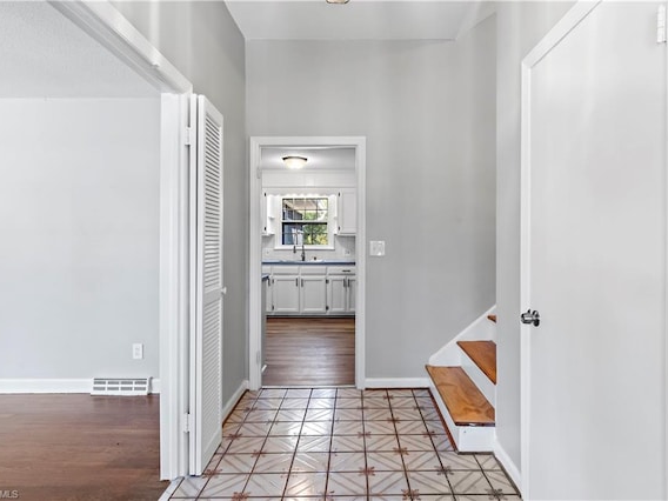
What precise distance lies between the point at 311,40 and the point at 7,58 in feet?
6.73

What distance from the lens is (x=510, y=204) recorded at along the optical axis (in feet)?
6.06

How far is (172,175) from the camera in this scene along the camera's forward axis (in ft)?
6.09

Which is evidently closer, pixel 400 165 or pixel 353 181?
pixel 400 165

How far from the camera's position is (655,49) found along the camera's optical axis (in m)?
0.93

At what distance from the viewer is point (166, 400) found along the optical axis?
1872 millimetres

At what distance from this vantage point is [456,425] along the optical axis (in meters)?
2.08

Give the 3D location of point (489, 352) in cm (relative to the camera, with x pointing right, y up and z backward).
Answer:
(109, -71, -260)

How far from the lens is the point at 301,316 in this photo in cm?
599

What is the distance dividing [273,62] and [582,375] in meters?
2.99

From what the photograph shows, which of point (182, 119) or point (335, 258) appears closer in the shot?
point (182, 119)

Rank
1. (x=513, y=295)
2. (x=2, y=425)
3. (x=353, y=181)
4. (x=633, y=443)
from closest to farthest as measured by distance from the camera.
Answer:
(x=633, y=443), (x=513, y=295), (x=2, y=425), (x=353, y=181)

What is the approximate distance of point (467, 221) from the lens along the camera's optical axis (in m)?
3.04

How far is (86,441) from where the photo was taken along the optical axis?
2.30m

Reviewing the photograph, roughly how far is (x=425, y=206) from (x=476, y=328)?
1.08 m

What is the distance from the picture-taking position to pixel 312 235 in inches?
263

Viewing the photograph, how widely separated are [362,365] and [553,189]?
2085 mm

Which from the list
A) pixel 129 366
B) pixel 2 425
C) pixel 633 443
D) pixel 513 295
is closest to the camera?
pixel 633 443

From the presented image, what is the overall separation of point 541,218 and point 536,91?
21.1 inches

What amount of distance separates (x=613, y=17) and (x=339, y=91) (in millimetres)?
2221

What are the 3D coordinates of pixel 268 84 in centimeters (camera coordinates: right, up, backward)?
(-53, 135, -308)

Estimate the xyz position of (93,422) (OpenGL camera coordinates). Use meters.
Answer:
(-1.60, -1.15, -2.56)

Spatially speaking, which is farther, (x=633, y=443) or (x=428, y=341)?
(x=428, y=341)
